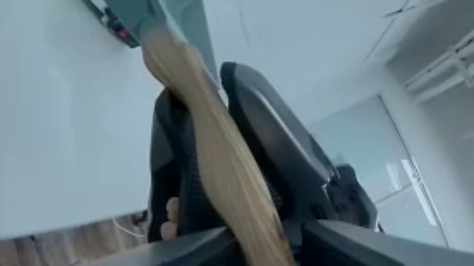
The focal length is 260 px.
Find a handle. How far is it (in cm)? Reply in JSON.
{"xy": [237, 191], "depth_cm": 10.2}
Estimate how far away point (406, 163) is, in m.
2.763
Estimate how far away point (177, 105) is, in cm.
12.2
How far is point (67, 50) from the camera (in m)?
0.323
